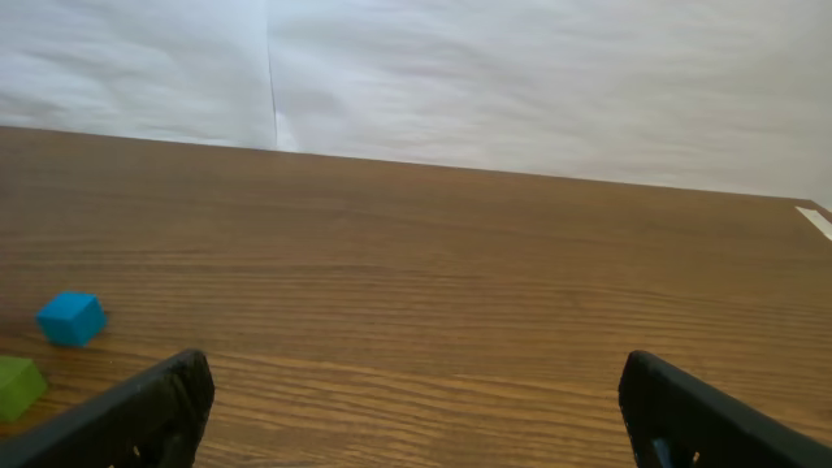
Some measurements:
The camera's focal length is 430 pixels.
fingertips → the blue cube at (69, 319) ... 0.312 m
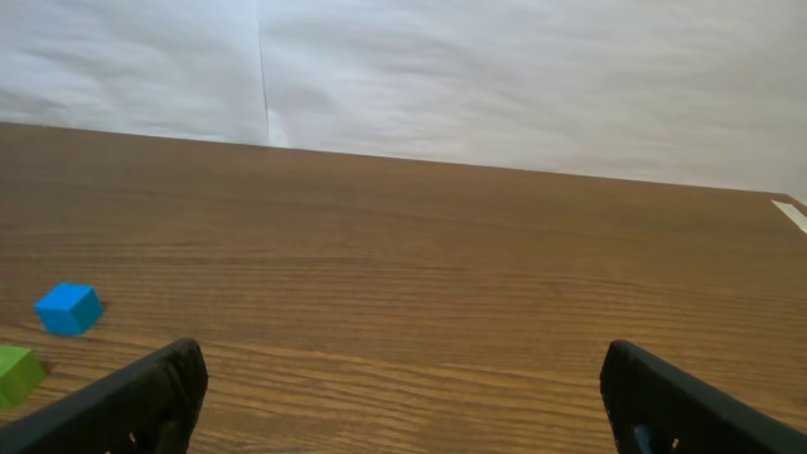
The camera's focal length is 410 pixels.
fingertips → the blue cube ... 0.312 m
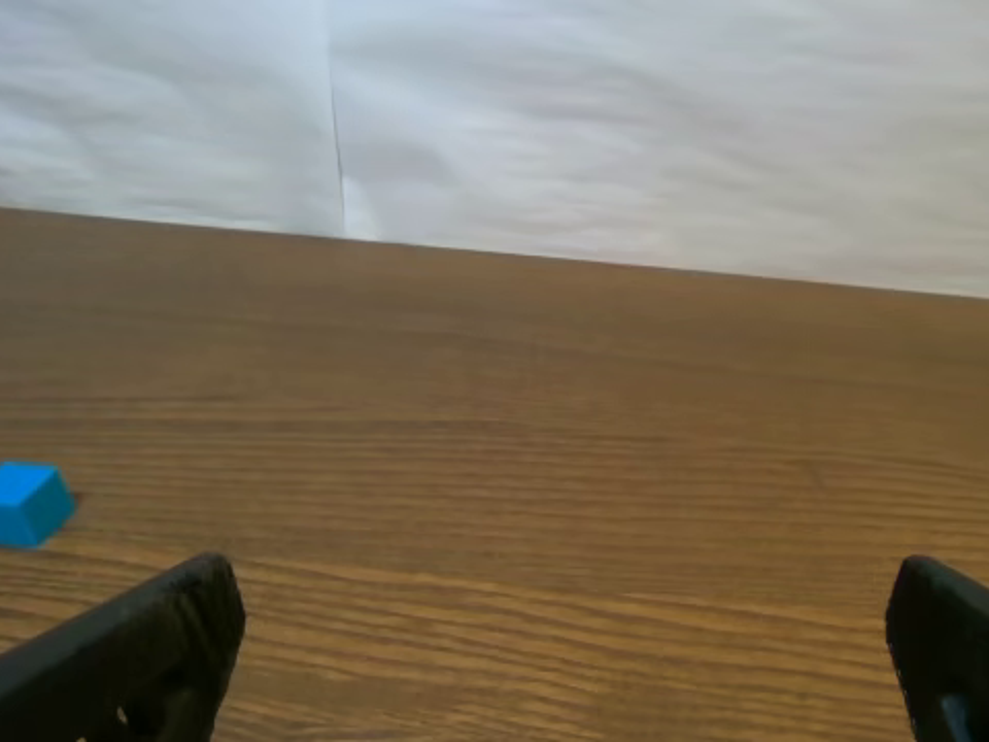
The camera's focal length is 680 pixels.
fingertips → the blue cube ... 0.312 m
